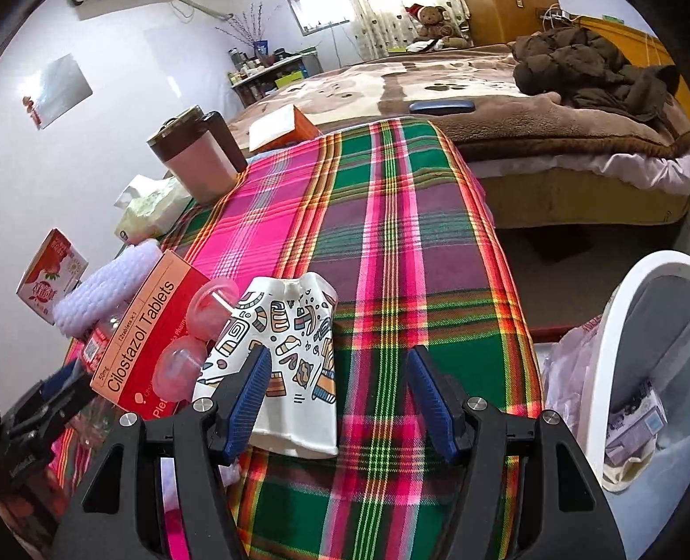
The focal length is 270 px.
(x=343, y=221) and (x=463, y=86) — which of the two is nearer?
(x=343, y=221)

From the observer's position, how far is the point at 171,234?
0.317 m

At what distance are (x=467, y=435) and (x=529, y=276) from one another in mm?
719

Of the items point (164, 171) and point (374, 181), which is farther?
point (164, 171)

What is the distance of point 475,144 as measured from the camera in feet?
1.241

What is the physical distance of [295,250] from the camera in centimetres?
20.0

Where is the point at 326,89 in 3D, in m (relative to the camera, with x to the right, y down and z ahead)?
(-0.068, -0.780, 0.914)

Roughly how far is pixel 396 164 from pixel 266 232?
0.136 metres

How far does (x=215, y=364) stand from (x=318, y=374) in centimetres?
4.8

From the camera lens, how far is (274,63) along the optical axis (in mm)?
1782

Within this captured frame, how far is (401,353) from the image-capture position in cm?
12.6

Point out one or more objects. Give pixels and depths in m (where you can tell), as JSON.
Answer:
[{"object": "orange box", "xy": [280, 129], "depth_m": 0.363}, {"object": "plaid tablecloth", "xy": [386, 221], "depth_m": 0.188}, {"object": "pink lidded mug", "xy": [197, 159], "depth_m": 0.285}, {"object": "white trash bin", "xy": [642, 366]}, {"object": "flattened patterned paper cup", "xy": [285, 353], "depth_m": 0.123}, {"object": "tissue pack", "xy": [153, 208], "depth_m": 0.308}]

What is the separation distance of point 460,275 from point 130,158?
5.536 feet

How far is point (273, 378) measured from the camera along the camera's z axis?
11.7 centimetres

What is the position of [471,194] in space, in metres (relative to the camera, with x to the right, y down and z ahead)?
(0.097, -0.066, 0.185)

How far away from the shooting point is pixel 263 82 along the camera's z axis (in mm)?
1876

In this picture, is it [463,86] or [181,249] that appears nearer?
[181,249]

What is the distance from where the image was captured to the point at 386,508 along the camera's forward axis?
81 mm
